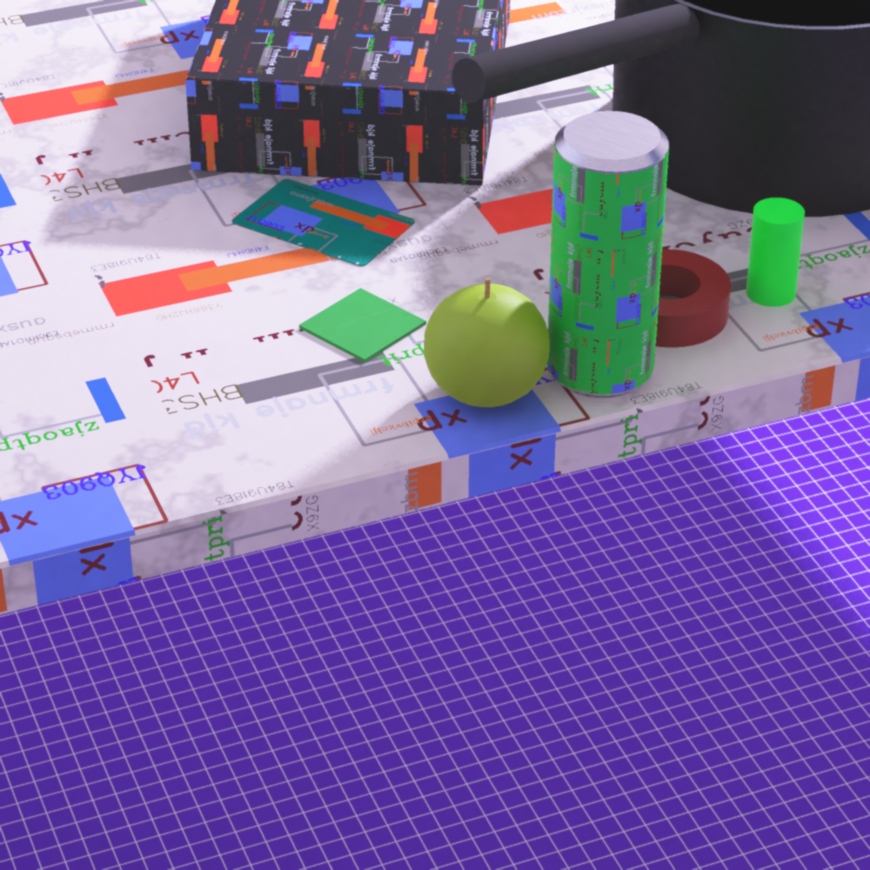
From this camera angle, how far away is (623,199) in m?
1.133

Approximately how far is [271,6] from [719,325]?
13.62 inches

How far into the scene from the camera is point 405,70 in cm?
135.0

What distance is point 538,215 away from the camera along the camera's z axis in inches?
52.78

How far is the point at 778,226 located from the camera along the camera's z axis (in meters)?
1.240

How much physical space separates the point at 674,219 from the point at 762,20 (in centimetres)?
20.6

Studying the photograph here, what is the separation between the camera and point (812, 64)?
128.1cm

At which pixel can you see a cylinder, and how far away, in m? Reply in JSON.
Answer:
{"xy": [774, 251], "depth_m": 1.249}

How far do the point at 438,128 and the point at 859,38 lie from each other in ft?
0.759

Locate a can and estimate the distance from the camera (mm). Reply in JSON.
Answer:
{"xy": [605, 252], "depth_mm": 1150}

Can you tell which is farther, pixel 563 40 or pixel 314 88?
pixel 314 88

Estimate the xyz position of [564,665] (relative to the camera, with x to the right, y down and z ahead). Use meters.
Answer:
(0.115, 0.205, 2.193)

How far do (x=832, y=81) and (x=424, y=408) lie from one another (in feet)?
0.944

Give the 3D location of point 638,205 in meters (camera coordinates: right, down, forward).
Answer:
(0.094, -0.106, 1.138)

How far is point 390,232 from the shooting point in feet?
4.346

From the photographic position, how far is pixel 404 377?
1.219 meters

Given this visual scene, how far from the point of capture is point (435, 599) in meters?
2.265

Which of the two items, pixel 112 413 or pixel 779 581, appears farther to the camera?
pixel 779 581

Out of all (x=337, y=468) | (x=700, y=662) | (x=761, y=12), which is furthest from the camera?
(x=700, y=662)
